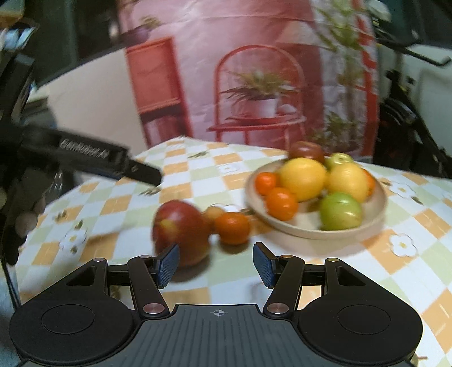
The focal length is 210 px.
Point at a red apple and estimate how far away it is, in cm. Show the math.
Pixel: (179, 223)
Endpoints: (152, 233), (209, 233)
Span in the image = 209 - 152 = 57 px
Real span ≈ 5.5 cm
Depth = focal length · real span / span in the image = 210 · 5.5 / 57 = 20.3 cm
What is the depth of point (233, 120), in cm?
87.5
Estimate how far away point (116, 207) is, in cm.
33.5
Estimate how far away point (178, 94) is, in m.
0.790
